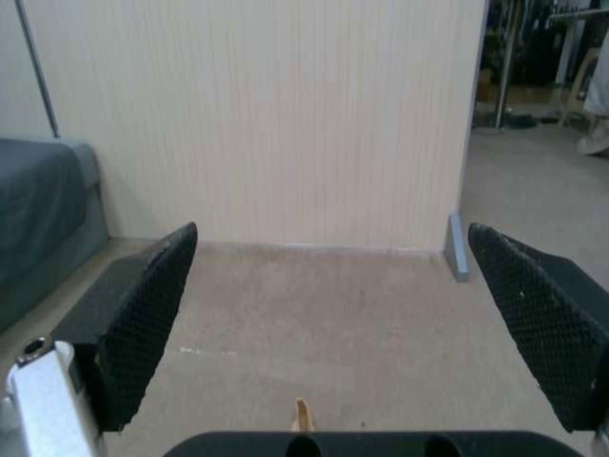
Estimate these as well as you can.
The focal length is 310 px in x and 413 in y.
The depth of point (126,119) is 101 cm.
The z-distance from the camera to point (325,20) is 84 cm.
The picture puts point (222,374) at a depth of 70 cm.
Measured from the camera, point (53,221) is 90 cm away.
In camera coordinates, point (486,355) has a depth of 72 cm.
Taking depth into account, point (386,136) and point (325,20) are 31 cm apart.
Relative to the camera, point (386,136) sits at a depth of 94 cm.
